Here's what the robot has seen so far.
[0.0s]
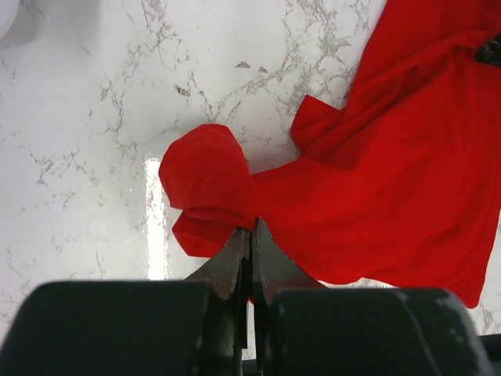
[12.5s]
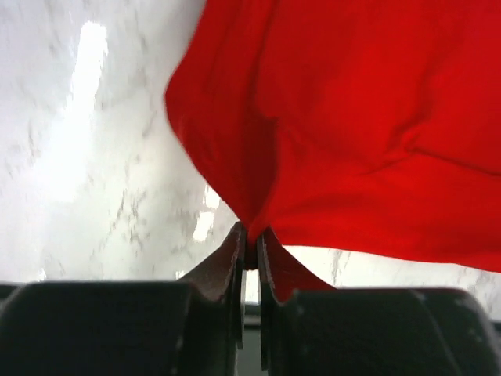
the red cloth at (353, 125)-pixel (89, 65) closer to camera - pixel (89, 65)
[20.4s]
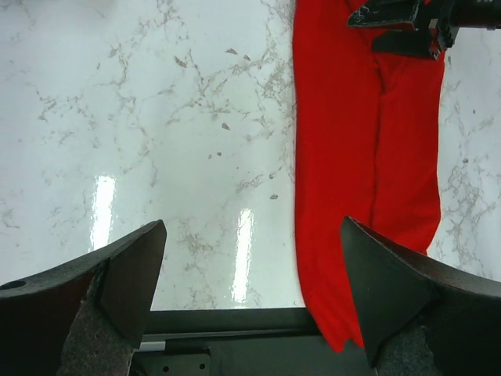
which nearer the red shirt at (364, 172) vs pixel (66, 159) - pixel (66, 159)
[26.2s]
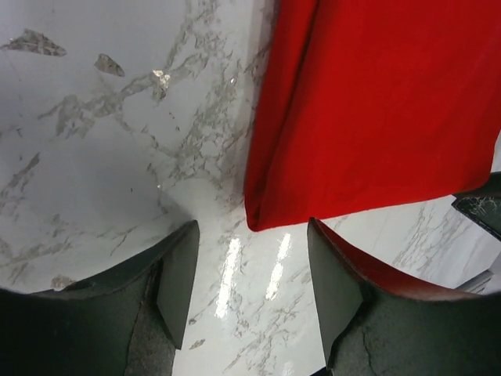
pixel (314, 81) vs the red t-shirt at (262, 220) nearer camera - pixel (314, 81)
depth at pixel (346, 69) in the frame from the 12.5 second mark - 0.23 meters
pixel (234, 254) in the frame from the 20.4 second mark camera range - 0.37 meters
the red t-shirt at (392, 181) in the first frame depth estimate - 0.30 meters
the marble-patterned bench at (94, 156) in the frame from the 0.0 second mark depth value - 0.28 meters
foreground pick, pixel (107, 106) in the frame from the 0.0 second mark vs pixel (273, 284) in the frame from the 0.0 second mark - pixel (273, 284) in the frame from the 0.0 second mark
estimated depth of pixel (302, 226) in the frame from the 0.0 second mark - 0.31 meters
